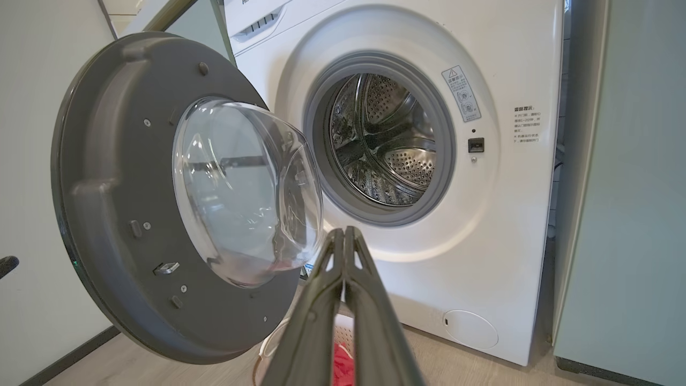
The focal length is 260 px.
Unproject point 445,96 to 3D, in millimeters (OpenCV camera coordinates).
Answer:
(156, -144, 390)

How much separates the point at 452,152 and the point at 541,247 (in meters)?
0.195

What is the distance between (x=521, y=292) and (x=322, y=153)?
0.472 metres

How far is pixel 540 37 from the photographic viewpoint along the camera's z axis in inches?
11.31

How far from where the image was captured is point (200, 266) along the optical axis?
26.9 cm

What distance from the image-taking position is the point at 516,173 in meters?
0.364

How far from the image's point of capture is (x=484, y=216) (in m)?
0.419

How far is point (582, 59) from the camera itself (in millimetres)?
287

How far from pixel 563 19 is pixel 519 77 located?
0.069m

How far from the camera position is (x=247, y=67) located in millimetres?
576

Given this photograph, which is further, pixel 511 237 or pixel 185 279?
pixel 511 237

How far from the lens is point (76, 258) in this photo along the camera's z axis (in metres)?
0.192

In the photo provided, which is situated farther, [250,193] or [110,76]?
[250,193]

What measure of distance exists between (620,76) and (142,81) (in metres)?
0.486

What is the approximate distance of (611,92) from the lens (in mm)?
278

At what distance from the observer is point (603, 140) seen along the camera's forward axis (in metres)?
0.301

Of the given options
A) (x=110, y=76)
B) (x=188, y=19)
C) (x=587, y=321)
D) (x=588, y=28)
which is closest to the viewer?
(x=110, y=76)

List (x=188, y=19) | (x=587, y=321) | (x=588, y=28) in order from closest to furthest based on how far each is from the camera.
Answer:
(x=588, y=28) < (x=587, y=321) < (x=188, y=19)

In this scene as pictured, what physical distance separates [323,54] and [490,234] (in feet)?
1.386

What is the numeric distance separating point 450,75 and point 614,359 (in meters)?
0.532

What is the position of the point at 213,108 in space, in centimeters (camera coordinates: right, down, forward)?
(-14.6, -9.7, 29.8)

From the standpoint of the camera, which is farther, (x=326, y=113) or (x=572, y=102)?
(x=326, y=113)

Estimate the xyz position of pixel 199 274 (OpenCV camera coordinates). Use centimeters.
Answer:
(-14.5, 8.4, 26.8)
